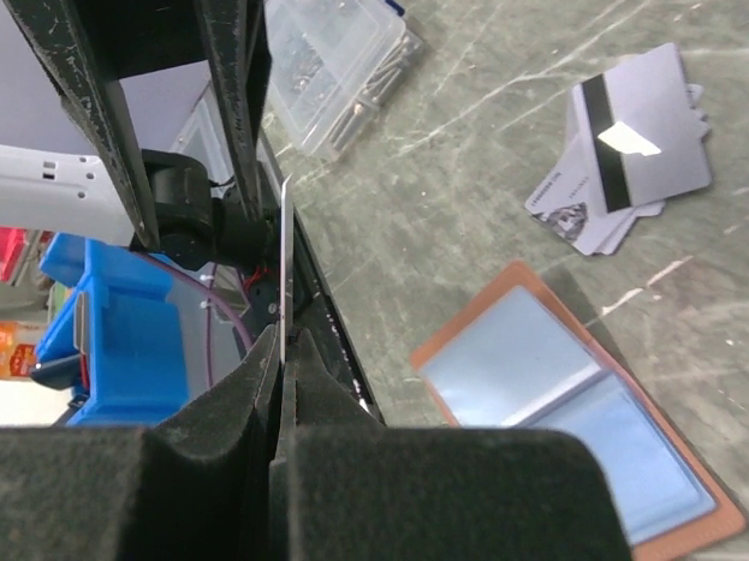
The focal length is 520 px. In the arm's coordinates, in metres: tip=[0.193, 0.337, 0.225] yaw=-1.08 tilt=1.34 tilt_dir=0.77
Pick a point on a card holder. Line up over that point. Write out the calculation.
Card holder: at (516, 369)
Going straight down, the gripper lands at: (588, 390)
Error right in the image ≈ -0.034 m
Error up in the image ≈ 0.015 m
Image right, in the arm's axes = (cos(yaw), sin(yaw)) = (cos(-1.08), sin(-1.08)) = (0.471, -0.882)
Image up, in the arm's axes = (-sin(yaw), cos(yaw)) = (0.882, 0.471)
Move = error right · image right + error up · image up = -0.034 · (0.471, -0.882) + 0.015 · (0.882, 0.471) = (-0.003, 0.037) m
New position = tip + move = (0.193, 0.337) + (-0.003, 0.037) = (0.190, 0.374) m
Distance to move = √((-0.003)² + 0.037²) = 0.037 m
Already lined up (within 0.02 m)? 0.037 ≥ 0.02, so no
